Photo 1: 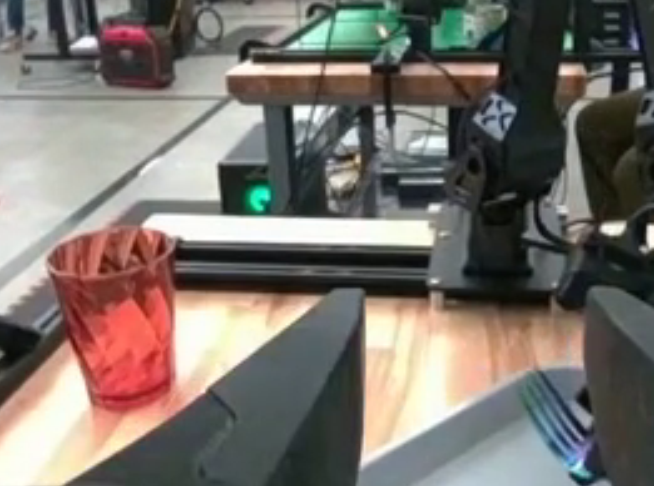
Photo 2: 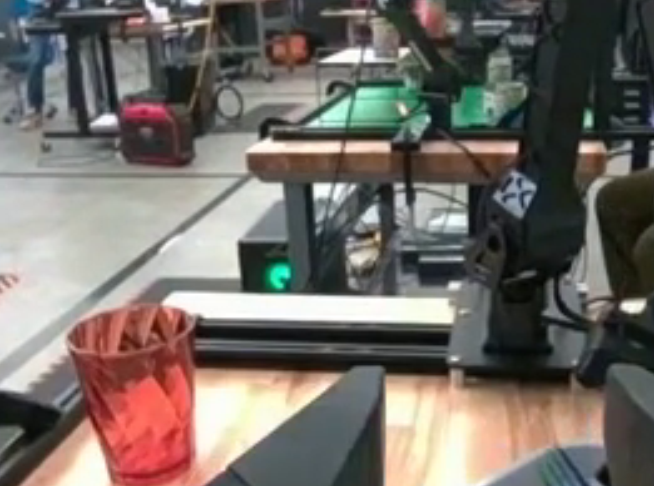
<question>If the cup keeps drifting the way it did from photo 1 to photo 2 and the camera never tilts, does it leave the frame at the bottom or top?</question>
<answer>bottom</answer>
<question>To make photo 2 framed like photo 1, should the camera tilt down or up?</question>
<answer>down</answer>
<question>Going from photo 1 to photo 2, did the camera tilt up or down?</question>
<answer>up</answer>
